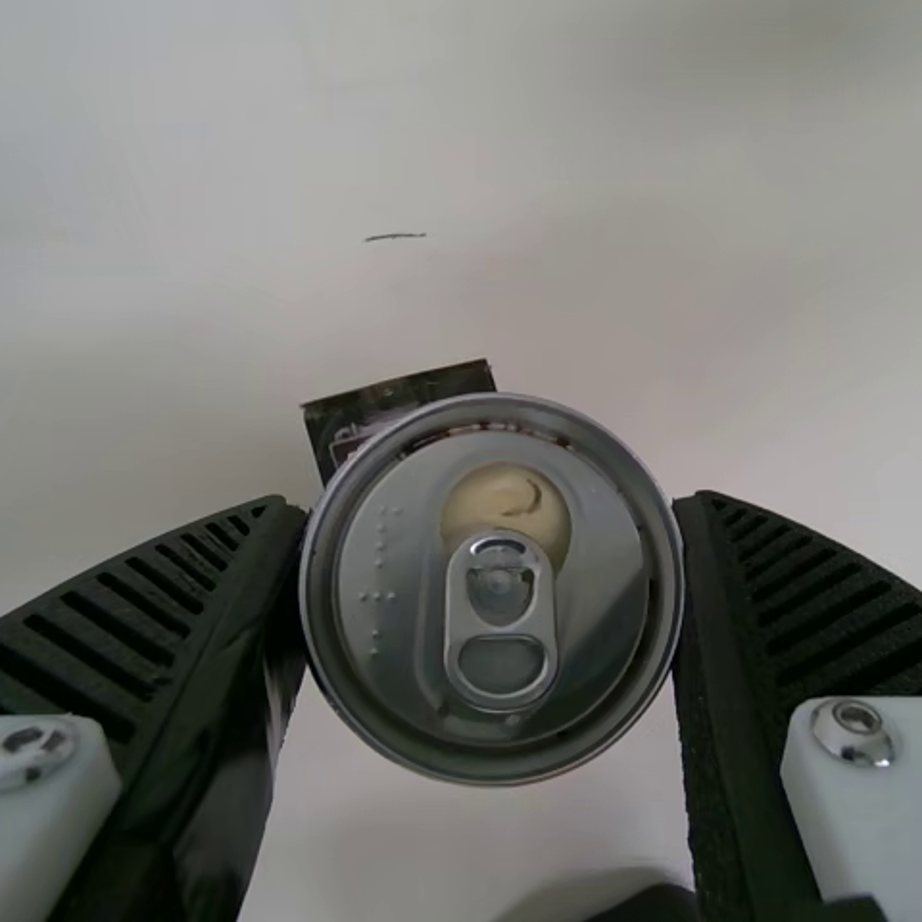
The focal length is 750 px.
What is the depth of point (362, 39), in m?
0.307
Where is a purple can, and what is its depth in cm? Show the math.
Position in the image: (388, 634)
Opposite edges: (492, 394), (492, 784)
Span in pixels = 784 - 394 = 390 px
Physical span ≈ 5.6 cm
Depth = focal length * physical span / span in pixels = 750 * 5.6 / 390 = 10.8 cm
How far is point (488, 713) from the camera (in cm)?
10.3
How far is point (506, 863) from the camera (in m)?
0.252
